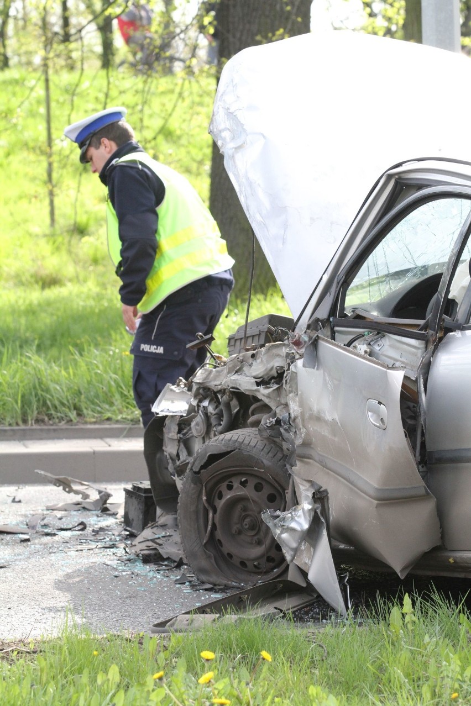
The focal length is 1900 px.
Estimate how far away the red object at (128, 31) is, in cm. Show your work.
Edges: (117, 18), (128, 43)
Physical size ≈ 37.3 cm
Size in pixels = sqrt((128 - 117)^2 + (43 - 18)^2) = 27 px
Distance = focal length * physical size / size in pixels = 1900 * 37.3 / 27 = 2624.8 cm
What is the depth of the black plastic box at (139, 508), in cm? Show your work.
Edges: (137, 482), (137, 535)
Physical size ≈ 29.0 cm
Size in pixels = 535 - 482 = 53 px
Distance = focal length * physical size / size in pixels = 1900 * 29.0 / 53 = 1039.6 cm
